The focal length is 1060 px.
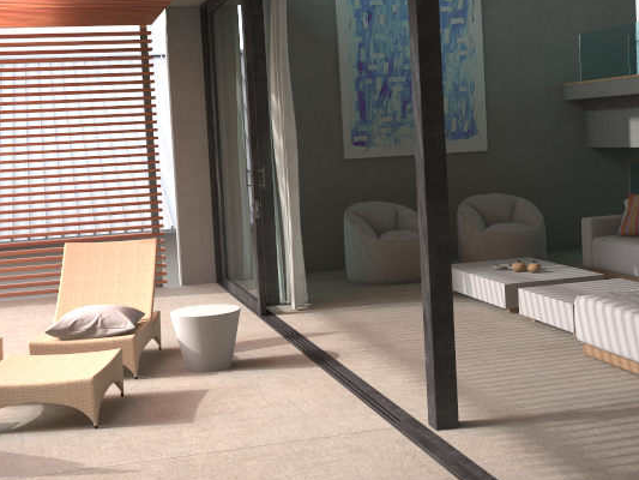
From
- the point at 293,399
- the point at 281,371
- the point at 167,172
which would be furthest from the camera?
the point at 167,172

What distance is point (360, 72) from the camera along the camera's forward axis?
38.4ft

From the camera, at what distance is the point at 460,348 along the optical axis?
7323mm

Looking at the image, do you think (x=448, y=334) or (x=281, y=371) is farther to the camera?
(x=281, y=371)

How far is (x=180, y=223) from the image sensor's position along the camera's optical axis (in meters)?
11.4

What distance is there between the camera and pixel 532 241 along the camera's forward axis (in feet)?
35.2

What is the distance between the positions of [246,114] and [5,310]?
10.6 feet

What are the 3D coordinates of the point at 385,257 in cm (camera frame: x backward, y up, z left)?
(-1046, -17, -65)

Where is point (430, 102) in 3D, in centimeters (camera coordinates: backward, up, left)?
(-524, 68, -56)

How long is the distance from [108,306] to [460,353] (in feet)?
7.93

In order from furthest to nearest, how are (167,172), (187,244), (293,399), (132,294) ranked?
1. (167,172)
2. (187,244)
3. (132,294)
4. (293,399)

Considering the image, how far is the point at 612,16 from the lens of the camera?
12.4 meters

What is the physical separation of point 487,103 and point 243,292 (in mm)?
4044

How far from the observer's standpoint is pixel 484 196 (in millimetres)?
11343

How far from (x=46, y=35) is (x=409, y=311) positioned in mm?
4919

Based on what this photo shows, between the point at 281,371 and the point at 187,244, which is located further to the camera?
the point at 187,244

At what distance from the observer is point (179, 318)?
7.10 metres

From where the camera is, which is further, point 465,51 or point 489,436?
point 465,51

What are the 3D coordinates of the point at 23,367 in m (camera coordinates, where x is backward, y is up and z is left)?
(-6.32, -0.74, 1.73)

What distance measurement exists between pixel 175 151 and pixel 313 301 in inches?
104

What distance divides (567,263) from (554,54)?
103 inches

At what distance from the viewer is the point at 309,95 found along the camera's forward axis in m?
11.6

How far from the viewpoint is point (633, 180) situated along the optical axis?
12515mm
